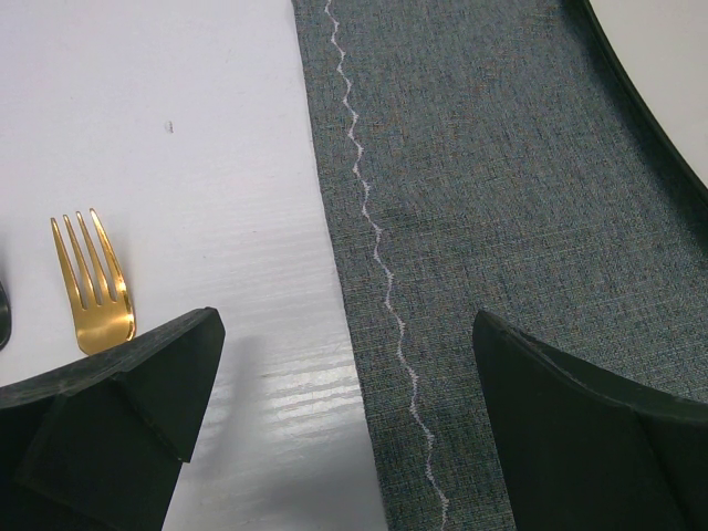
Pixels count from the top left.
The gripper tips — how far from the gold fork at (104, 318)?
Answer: Roughly 10.3 cm
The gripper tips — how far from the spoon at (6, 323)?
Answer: Roughly 14.3 cm
